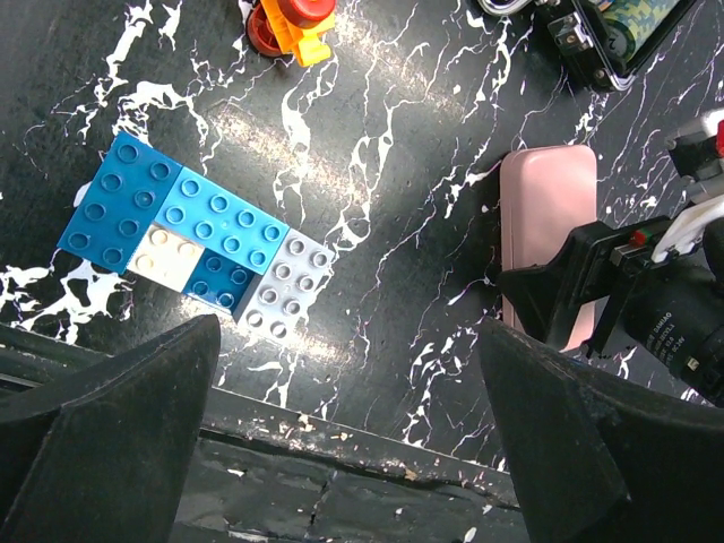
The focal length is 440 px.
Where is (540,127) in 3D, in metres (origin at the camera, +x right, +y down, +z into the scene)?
(0.147, -0.117, 0.348)

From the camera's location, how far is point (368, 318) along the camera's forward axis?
0.324 meters

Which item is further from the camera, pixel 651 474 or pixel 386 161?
pixel 386 161

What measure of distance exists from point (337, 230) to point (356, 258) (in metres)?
0.025

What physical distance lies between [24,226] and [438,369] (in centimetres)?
29.3

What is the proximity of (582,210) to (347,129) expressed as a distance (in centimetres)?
19.0

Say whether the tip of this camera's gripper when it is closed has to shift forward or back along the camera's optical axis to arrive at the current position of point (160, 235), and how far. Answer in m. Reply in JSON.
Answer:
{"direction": "forward", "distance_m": 0.091}

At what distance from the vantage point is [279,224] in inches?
9.72

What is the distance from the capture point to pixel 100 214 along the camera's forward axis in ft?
0.695

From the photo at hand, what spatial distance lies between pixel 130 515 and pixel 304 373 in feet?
0.735

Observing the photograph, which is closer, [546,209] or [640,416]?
[640,416]

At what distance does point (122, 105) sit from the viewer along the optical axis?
0.241 m

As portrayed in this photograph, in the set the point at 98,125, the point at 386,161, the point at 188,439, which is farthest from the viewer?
the point at 386,161

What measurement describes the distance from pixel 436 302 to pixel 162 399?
0.861ft

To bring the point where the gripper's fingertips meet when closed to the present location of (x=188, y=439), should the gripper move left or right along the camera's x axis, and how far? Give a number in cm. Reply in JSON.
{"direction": "left", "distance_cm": 4.4}

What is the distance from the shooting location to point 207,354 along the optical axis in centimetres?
13.9

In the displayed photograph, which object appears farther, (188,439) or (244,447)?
(244,447)

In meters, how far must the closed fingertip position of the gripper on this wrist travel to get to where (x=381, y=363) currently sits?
0.195

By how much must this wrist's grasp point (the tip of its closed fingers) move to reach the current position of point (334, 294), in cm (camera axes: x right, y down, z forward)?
(-1.2, -0.4, 16.2)

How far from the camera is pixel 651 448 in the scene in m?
0.065

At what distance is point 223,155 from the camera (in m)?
0.266

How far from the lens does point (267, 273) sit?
24.9 centimetres

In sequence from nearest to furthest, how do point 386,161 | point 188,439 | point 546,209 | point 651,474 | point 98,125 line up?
1. point 651,474
2. point 188,439
3. point 98,125
4. point 386,161
5. point 546,209

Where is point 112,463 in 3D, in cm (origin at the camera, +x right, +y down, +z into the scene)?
(-4.6, 3.6, 8.4)

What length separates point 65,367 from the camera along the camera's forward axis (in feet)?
0.847

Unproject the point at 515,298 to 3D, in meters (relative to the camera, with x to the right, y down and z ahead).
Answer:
(0.121, 0.017, 0.331)

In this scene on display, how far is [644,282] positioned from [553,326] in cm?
6.0
